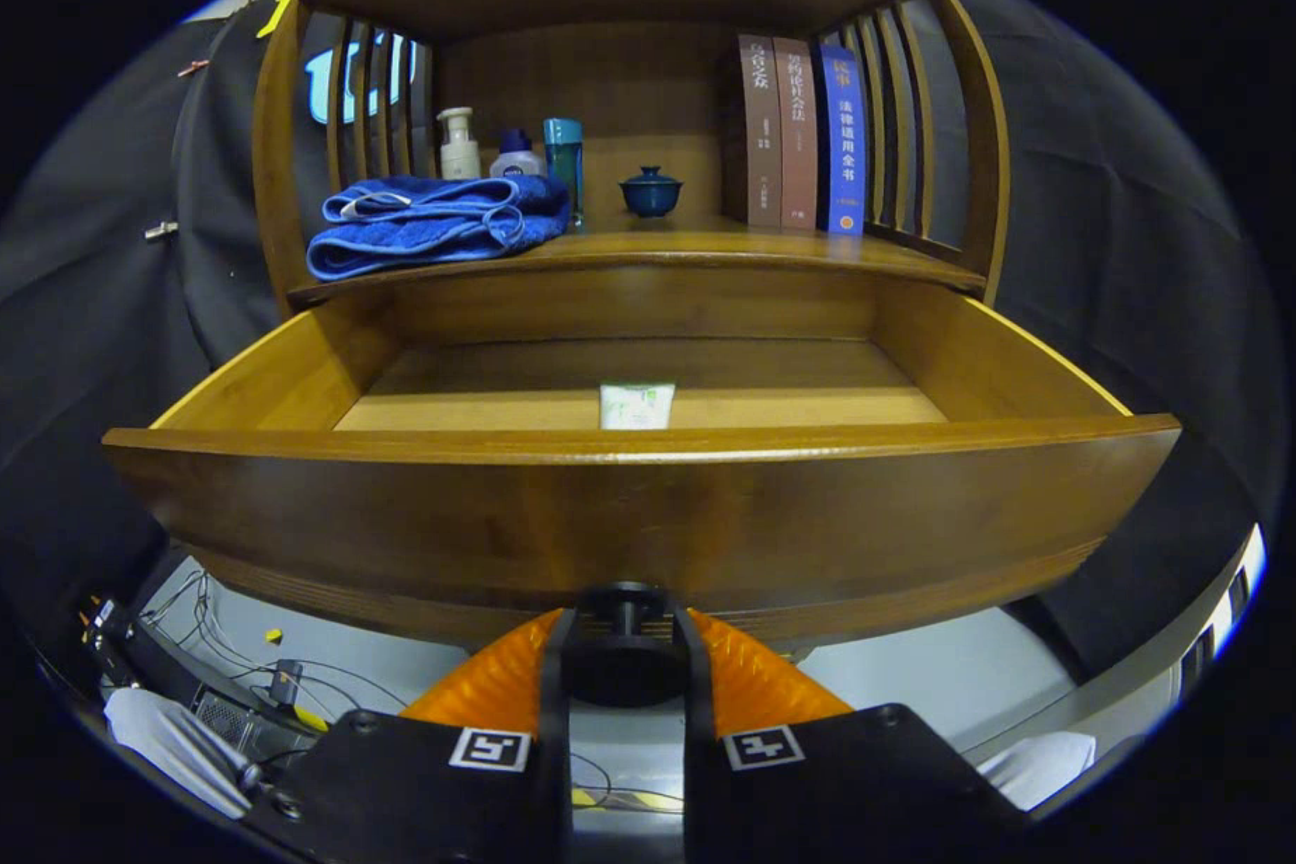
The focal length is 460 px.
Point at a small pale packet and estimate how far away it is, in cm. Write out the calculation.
Location: (636, 406)
Edge pixels: (601, 408), (671, 406)
Size in pixels = sqrt((671 - 601)^2 + (408 - 406)^2) = 70 px
Actual size: about 4.9 cm
Depth = focal length * actual size / size in pixels = 460 * 4.9 / 70 = 32.2 cm
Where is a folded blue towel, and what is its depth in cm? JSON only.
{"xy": [436, 225], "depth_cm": 26.4}
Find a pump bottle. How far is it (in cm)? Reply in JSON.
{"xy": [459, 146], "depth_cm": 38.9}
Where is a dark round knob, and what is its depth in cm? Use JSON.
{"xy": [624, 605], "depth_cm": 13.4}
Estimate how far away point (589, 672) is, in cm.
11.2
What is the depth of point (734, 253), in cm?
26.2
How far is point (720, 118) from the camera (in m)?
0.455
